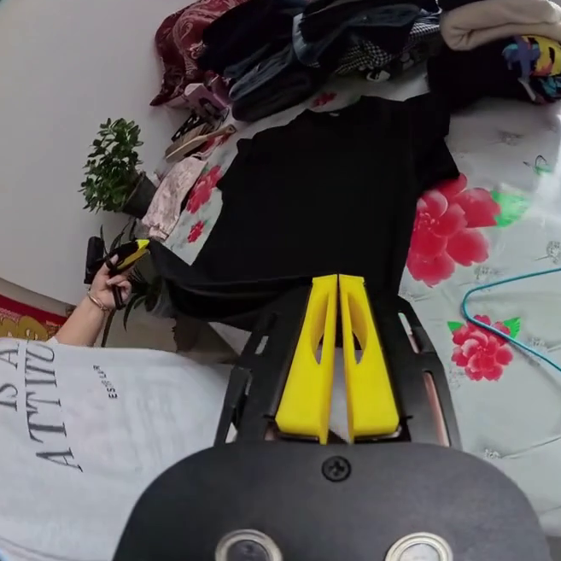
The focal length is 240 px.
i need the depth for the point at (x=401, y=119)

363 mm

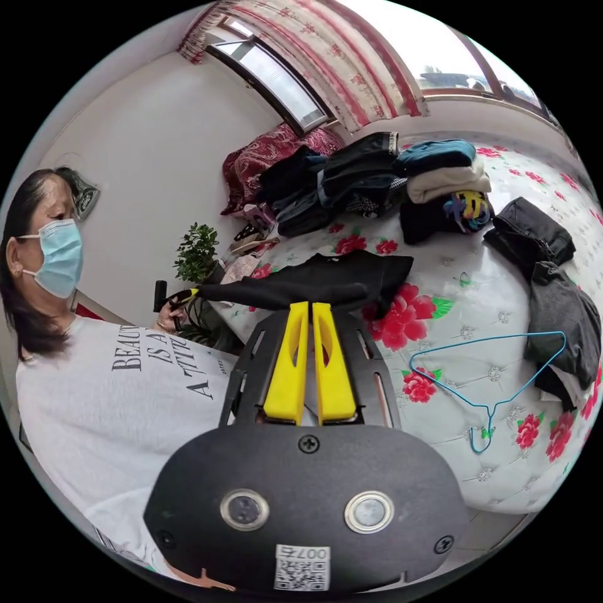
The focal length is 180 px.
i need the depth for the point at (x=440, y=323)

354 mm

